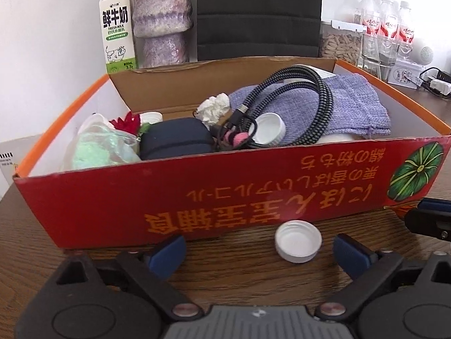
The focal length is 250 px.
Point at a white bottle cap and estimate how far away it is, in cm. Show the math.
Location: (298, 241)
Endpoints: (274, 241), (322, 241)
Apparent size = 322 - 274 = 48 px
Actual size: about 3.1 cm
Distance = focal length * actual size / apparent size = 250 * 3.1 / 48 = 16.1 cm
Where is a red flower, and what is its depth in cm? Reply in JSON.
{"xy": [126, 123], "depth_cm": 20.1}
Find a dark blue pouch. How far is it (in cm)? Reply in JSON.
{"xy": [177, 145], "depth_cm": 20.0}
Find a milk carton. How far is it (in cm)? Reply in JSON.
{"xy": [117, 30], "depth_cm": 41.5}
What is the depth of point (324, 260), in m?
0.154
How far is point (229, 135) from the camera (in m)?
0.202
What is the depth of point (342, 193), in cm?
16.2
